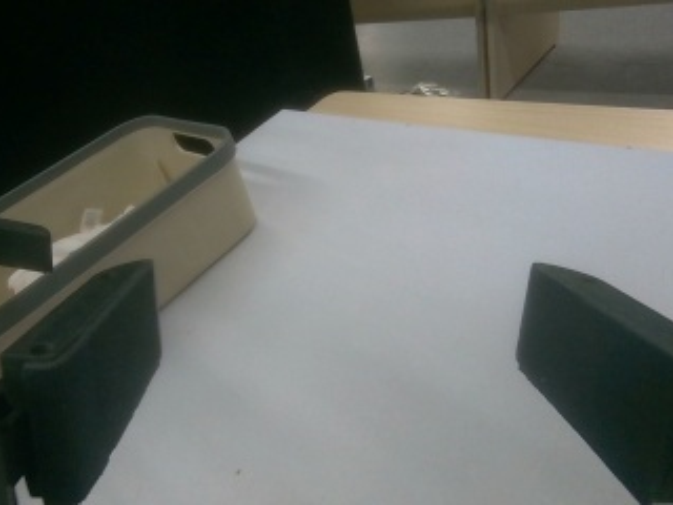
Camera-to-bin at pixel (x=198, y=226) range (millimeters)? The bin at pixel (x=198, y=226) sits about 366mm away.
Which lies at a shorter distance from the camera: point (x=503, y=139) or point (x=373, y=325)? The nearer one is point (x=373, y=325).
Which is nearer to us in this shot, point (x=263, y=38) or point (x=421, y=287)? Point (x=421, y=287) is nearer the lens.
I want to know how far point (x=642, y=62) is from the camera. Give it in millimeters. Estimated at 1756mm.
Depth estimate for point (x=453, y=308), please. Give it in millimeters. The camera is 299mm from point (x=453, y=308).
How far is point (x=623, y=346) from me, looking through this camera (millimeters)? Somewhere near 69mm.
